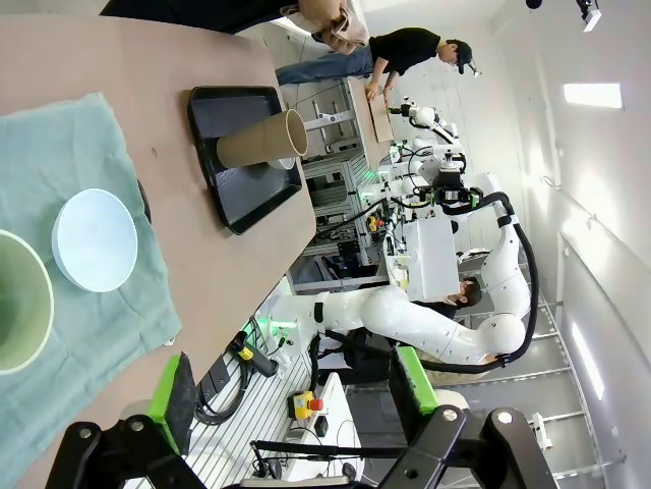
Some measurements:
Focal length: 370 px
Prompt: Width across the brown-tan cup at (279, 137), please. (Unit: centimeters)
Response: 7.1

